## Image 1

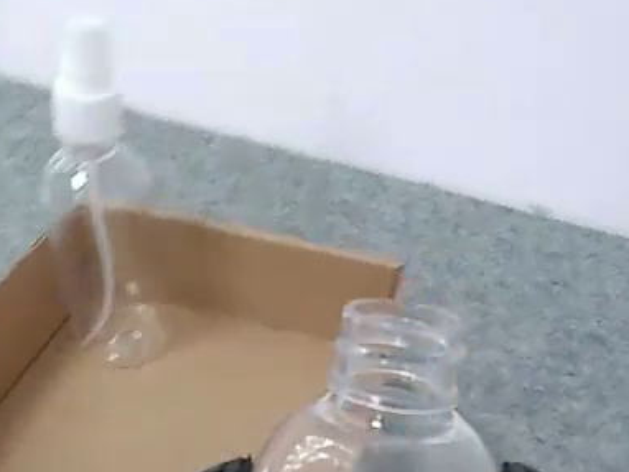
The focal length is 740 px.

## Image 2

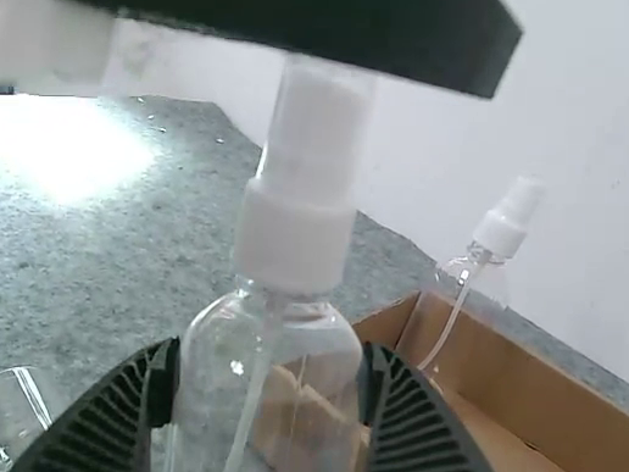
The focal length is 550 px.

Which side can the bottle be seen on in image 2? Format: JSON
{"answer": "right"}

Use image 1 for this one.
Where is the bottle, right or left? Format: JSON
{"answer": "left"}

